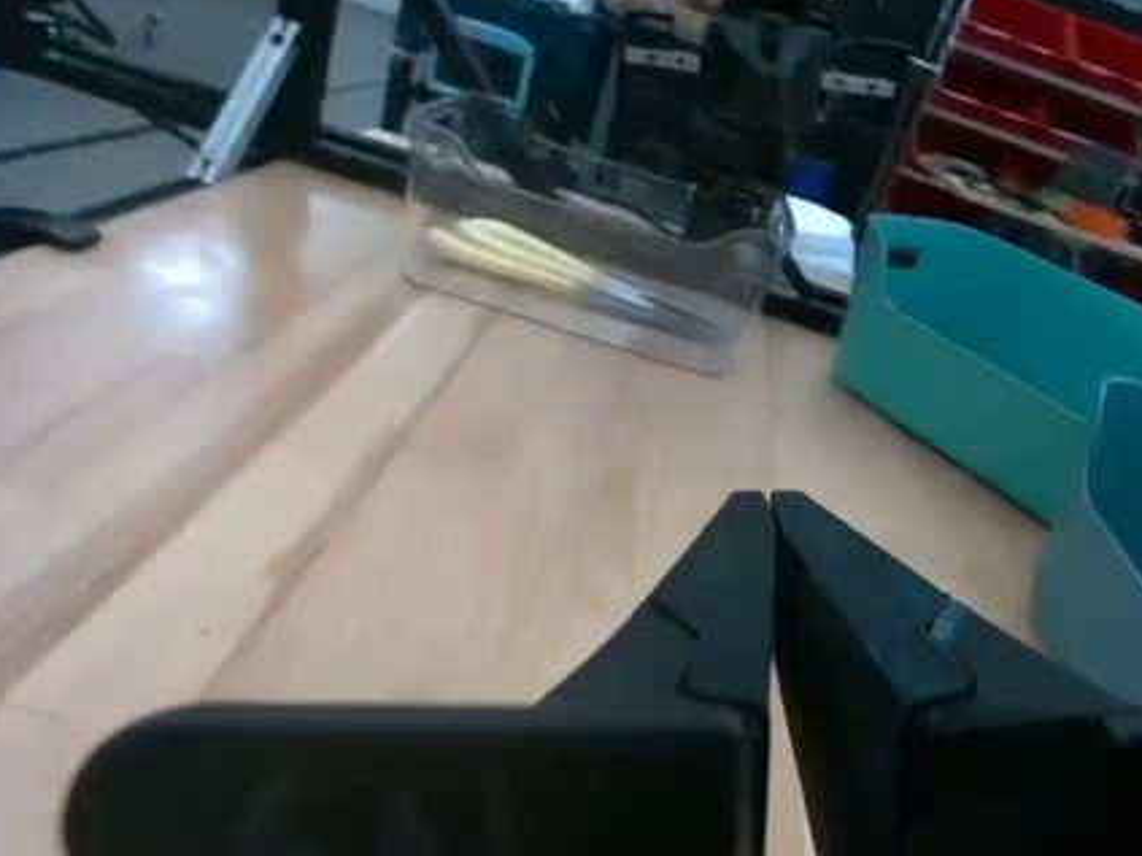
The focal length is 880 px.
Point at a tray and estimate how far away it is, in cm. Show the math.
Location: (695, 328)
Opposite edges: (410, 177), (769, 288)
Apparent size = sqrt((769 - 410)**2 + (288 - 177)**2) = 376 px
Physical size ~ 23.1 cm
Depth = focal length * physical size / apparent size = 880 * 23.1 / 376 = 54.1 cm
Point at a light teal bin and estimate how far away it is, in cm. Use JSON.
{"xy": [989, 409], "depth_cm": 53.6}
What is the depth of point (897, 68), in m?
0.550
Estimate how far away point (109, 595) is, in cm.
27.2
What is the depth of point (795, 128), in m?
0.538
